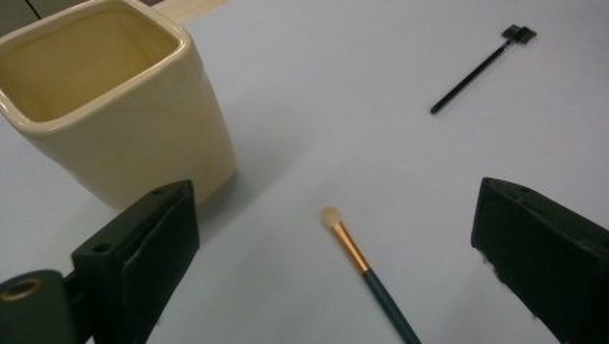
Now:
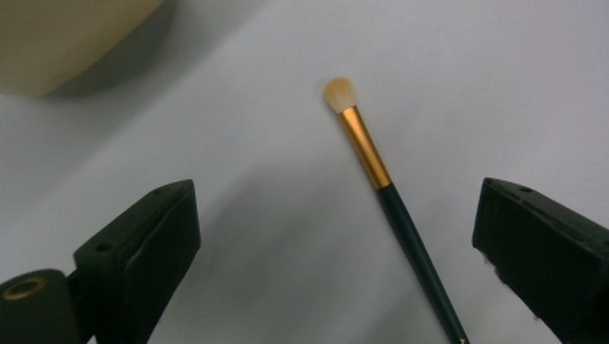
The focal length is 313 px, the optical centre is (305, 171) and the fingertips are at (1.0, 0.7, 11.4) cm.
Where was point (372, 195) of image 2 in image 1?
[357, 277]
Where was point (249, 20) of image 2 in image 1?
[275, 182]
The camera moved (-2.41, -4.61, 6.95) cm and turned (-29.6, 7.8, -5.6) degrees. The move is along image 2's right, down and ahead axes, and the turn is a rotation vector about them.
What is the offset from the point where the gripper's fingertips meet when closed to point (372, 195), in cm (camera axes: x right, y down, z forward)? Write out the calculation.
Match in image 1: (357, 277)
Lens distortion: small
Corrected for the turn = (357, 277) rotated by (29.6, -7.8, 5.6) degrees = (310, 113)
Shift in y = 113 - 195 = -82 px
Pixels from centre = 113 - 171 = -58 px
Depth = (focal length × move down - pixels from centre × move ahead) / shift = (313 × (-4.61) - (-58) × 6.95) / (-82) = (-1442.93 - (-403.1)) / (-82) = -1039.83 / (-82) = 12.7 cm
Right of the camera = (x - centre x) × depth / focal length = (372 - 305) × 12.7 / 313 = 2.7 cm
Down from the camera = (y - centre y) × depth / focal length = (195 - 171) × 12.7 / 313 = 1.0 cm
From the fingertips = (right, down, depth) - fingertips = (2.7, 1.0, 12.7) - (1.0, 0.7, 11.4) = (1.7, 0.3, 1.3) cm
Between the fingers? maybe
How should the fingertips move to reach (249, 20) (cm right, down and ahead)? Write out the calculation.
Match in image 1: (275, 182)
Lens distortion: small, but the parallax is too slight for a reliable depth
Estimated depth ≈ 13.1 cm
Right of the camera = (x - centre x) × depth / focal length = (249 - 305) × 13.1 / 313 = -2.3 cm
Down from the camera = (y - centre y) × depth / focal length = (20 - 171) × 13.1 / 313 = -6.3 cm
From the fingertips = (right, down, depth) - fingertips = (-2.3, -6.3, 13.1) - (1.0, 0.7, 11.4) = (-3.3, -7.0, 1.7) cm
Between the fingers? no
